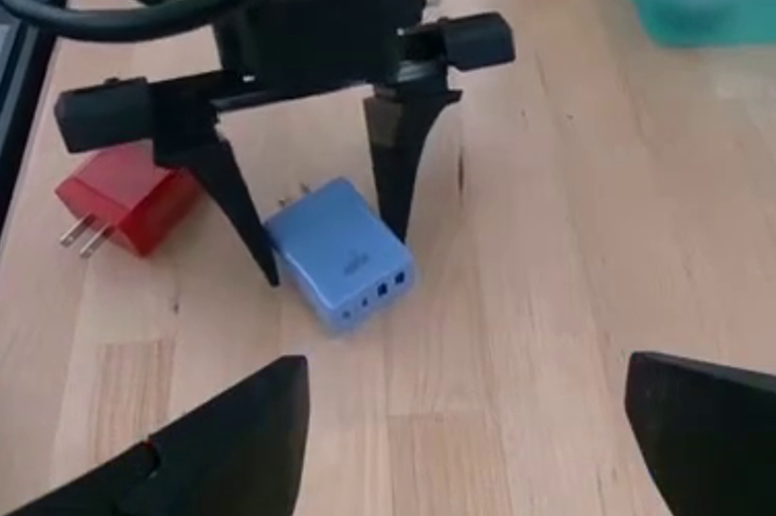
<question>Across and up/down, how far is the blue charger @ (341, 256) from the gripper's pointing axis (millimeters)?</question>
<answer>left: 43 millimeters, then down: 41 millimeters</answer>
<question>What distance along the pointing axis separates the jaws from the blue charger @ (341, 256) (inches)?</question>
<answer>~7 inches</answer>
